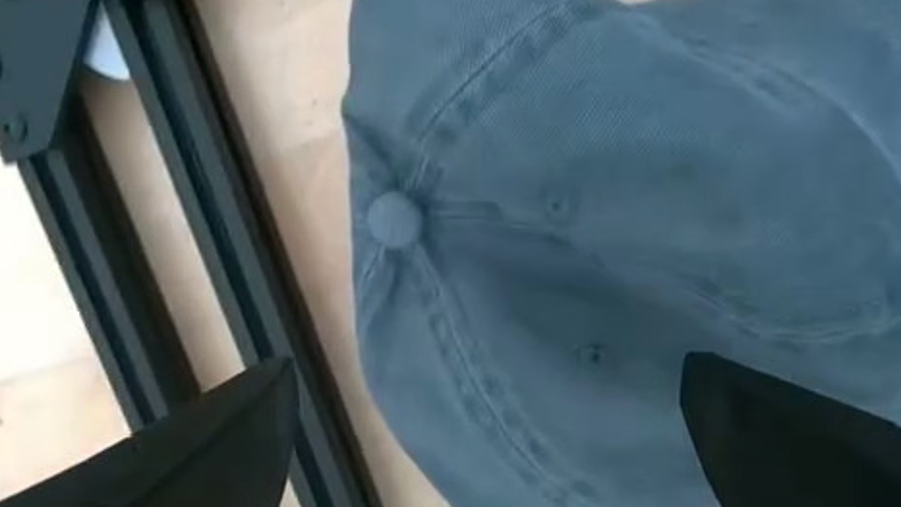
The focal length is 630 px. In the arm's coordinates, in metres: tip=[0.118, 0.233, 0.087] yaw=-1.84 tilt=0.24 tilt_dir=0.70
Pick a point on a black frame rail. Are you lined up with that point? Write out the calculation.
Black frame rail: at (217, 258)
Spot straight below the gripper: (503, 300)
Error right in the picture ≈ -0.092 m
Error up in the picture ≈ 0.002 m
Picture right, in the arm's axes = (cos(yaw), sin(yaw)) = (cos(-1.84), sin(-1.84)) = (-0.266, -0.964)
Picture up, in the arm's axes = (-sin(yaw), cos(yaw)) = (0.964, -0.266)
Move = error right × picture right + error up × picture up = -0.092 × (-0.266, -0.964) + 0.002 × (0.964, -0.266) = (0.026, 0.088) m
Target = tip + move = (0.118, 0.233) + (0.026, 0.088) = (0.144, 0.321) m
Distance to move = √(0.026² + 0.088²) = 0.092 m
Lined up (within 0.02 m)? 0.092 ≥ 0.02, so no
